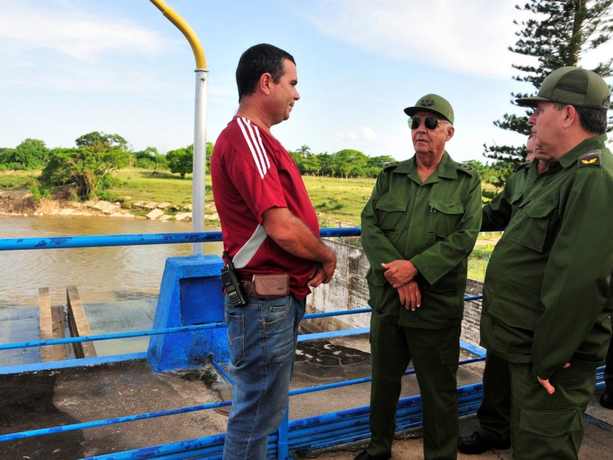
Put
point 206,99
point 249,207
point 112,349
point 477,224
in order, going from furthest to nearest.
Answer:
point 112,349 > point 206,99 > point 477,224 > point 249,207

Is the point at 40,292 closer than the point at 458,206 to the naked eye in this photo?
No

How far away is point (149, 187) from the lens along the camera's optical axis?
59.1 m

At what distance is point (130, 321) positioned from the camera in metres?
18.3

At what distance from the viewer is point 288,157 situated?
1.58 meters

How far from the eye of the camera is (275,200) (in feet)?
4.60

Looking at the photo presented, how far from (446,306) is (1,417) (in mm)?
2690

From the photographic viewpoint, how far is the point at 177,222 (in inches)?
1970

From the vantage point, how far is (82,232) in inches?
1601

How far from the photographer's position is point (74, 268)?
31.4 meters

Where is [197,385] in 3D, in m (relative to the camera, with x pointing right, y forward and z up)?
(-0.82, 3.50, -1.16)

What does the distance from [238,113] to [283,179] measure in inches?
10.8

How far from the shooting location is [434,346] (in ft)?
7.08

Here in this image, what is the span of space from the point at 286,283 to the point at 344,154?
2886 inches

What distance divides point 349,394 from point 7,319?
17.6 meters

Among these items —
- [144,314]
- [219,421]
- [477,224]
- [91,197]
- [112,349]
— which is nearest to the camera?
[477,224]

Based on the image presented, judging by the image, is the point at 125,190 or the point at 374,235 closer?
the point at 374,235

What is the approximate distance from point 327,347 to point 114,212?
169 ft

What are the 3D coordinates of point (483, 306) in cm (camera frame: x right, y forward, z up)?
(78, 210, -34)

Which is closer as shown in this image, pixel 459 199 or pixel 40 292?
pixel 459 199

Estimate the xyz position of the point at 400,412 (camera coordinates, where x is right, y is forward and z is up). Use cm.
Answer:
(50, 251, -96)

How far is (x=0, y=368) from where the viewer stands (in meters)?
3.43

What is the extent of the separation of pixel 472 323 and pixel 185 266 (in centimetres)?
961
